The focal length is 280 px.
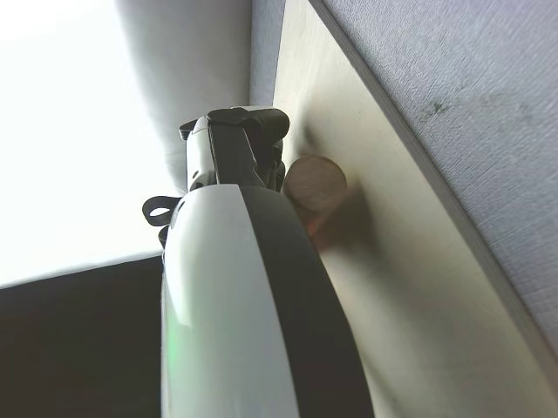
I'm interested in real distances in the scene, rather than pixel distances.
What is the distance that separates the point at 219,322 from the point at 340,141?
10.1 cm

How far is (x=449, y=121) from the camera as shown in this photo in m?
0.079

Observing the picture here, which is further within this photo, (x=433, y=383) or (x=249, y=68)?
(x=249, y=68)

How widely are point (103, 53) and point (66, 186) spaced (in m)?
0.188

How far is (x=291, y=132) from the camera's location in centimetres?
17.9

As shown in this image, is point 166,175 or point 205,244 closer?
point 205,244

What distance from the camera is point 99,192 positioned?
1.163ft

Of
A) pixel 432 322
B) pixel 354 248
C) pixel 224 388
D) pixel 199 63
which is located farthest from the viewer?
pixel 199 63

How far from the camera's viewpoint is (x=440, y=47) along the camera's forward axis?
0.075 meters

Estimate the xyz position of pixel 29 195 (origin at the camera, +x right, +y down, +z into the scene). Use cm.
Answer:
(-32.4, -4.6, 32.7)

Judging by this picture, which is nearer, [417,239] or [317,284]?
[317,284]

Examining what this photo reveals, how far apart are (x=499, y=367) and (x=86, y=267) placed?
58.5cm

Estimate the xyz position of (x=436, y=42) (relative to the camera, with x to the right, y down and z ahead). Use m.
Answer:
(0.042, -0.055, 0.076)

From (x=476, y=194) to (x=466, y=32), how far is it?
0.042 meters

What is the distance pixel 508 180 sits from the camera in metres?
0.067

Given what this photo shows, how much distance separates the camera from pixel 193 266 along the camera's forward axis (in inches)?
2.46

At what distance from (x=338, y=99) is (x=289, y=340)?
10.6 centimetres

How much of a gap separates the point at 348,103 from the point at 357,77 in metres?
0.011

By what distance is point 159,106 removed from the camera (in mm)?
271

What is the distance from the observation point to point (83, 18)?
0.201 m

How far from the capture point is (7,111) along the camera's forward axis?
0.246 metres

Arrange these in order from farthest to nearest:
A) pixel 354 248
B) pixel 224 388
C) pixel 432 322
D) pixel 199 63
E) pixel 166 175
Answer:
pixel 166 175 → pixel 199 63 → pixel 354 248 → pixel 432 322 → pixel 224 388

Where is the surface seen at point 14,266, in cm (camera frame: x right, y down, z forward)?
(-44.3, 5.5, 42.1)
